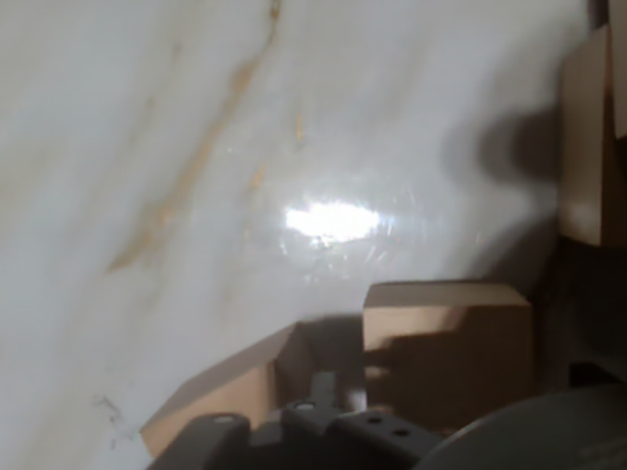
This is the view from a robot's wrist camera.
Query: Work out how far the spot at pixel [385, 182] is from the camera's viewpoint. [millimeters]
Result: It's roughly 250 millimeters from the lens.
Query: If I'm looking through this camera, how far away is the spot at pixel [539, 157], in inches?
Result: 9.5 inches from the camera.
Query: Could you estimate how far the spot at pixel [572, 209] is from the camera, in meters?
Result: The depth is 0.220 meters.
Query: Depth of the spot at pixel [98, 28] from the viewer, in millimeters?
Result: I'd say 260 millimeters.
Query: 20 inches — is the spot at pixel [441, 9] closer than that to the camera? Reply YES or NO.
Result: YES
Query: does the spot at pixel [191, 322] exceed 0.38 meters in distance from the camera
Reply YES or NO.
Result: NO
